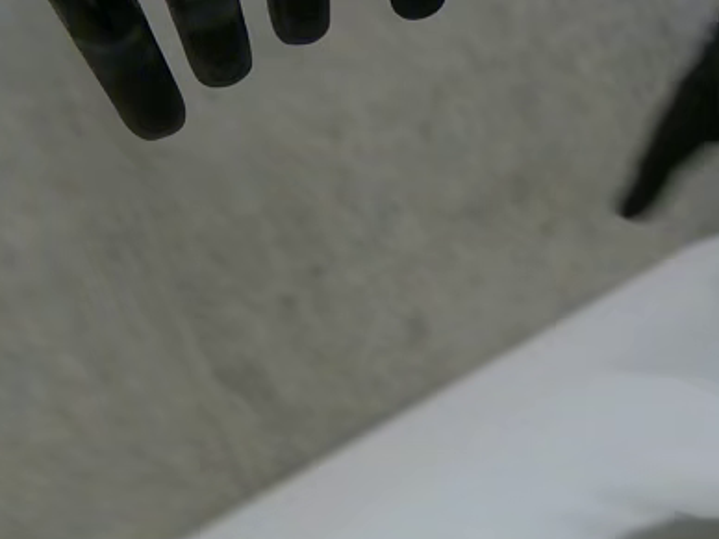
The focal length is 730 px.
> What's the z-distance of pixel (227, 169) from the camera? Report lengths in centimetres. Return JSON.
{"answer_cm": 68.7}
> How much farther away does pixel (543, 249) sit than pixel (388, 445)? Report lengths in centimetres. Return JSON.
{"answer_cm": 16.4}
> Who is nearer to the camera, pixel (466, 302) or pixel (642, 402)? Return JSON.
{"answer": "pixel (642, 402)"}
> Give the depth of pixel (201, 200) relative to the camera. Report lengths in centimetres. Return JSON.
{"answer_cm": 67.7}
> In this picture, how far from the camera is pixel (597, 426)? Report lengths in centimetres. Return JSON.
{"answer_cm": 50.1}
